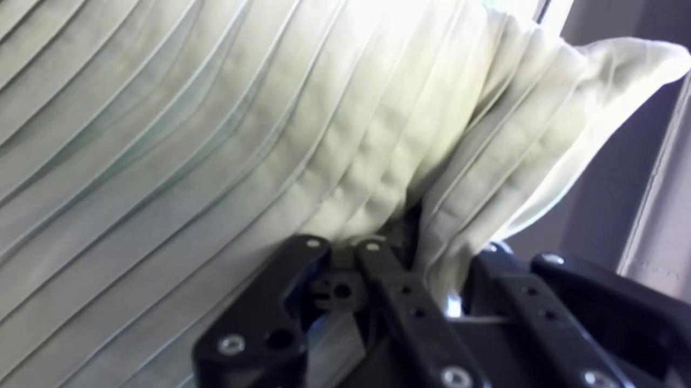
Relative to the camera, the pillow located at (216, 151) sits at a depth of 14 centimetres.
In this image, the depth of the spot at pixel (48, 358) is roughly 13 centimetres.
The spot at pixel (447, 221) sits 14 centimetres from the camera.
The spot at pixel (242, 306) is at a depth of 10 centimetres.
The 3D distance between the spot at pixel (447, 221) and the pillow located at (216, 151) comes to 8 centimetres.
